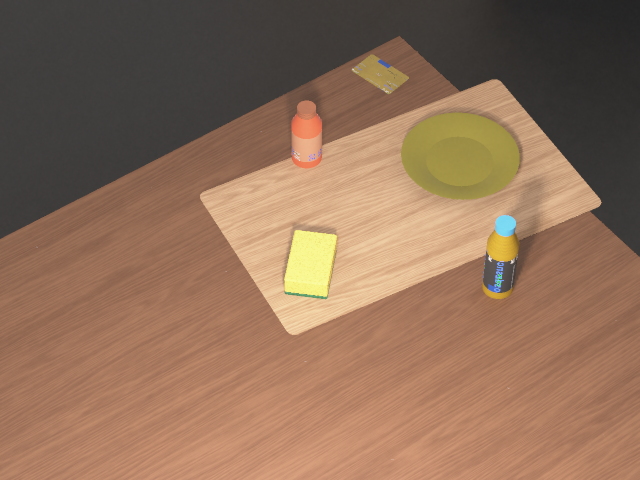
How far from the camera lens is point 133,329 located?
2.690 meters

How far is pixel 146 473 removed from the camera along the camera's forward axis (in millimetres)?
2526

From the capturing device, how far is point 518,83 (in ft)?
13.761

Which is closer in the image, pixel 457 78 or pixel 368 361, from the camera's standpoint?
pixel 368 361

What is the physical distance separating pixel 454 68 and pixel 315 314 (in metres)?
1.636

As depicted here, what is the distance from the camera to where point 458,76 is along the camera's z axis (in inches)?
165.70

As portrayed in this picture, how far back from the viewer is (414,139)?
2922 mm

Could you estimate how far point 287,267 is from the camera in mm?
2721

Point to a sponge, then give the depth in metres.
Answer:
[310, 264], 2.723 metres

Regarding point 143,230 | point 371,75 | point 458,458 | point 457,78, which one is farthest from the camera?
point 457,78

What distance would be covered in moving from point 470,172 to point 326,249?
0.989 ft

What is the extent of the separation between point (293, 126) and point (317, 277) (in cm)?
27.7

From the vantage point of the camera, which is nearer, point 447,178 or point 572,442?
point 572,442

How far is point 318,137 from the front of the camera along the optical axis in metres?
2.857

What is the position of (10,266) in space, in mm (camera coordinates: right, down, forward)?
(-478, 41, 2768)

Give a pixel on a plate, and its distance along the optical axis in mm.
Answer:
[460, 156], 2912 mm

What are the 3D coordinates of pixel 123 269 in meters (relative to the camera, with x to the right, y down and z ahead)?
(-0.303, 0.045, 2.765)

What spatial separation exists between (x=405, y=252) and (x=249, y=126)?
14.48 inches

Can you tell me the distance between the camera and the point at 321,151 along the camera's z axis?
9.505 ft
